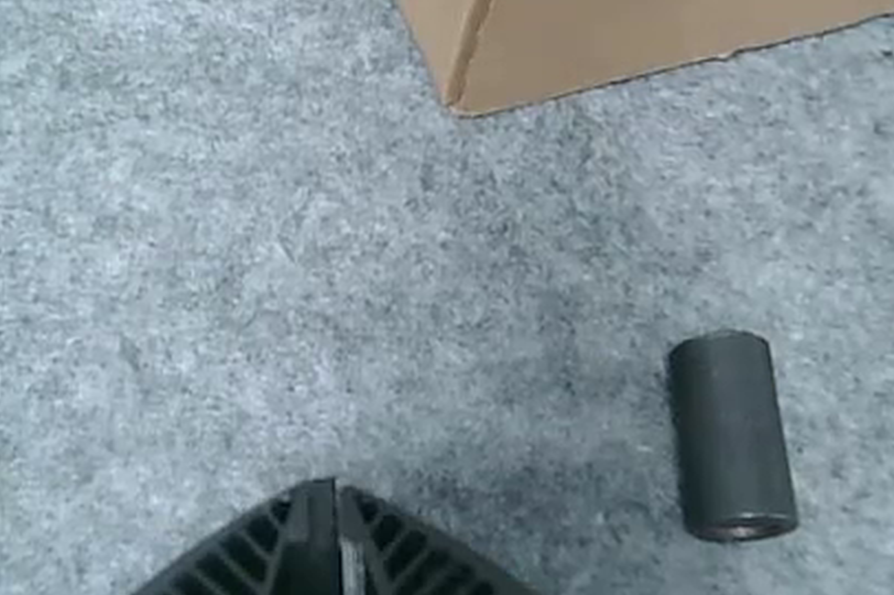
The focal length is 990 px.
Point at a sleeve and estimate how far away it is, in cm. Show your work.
Position in the image: (732, 435)
Endpoints: (713, 334), (743, 541)
Apparent span = sqrt((743 - 713)^2 + (541 - 334)^2) = 209 px
Physical span: about 3.7 cm
Depth = focal length * physical span / apparent span = 990 * 3.7 / 209 = 17.5 cm
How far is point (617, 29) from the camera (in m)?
0.20
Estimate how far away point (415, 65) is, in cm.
21.4
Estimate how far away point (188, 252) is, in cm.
18.9
